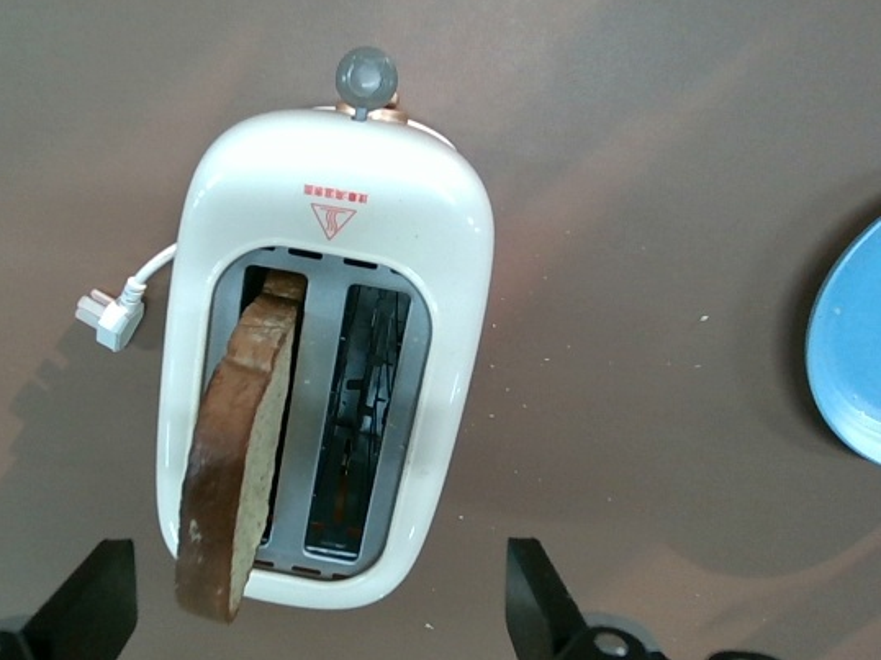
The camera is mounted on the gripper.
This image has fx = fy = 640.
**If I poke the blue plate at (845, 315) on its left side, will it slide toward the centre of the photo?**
No

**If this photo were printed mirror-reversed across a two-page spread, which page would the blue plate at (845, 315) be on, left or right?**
Left

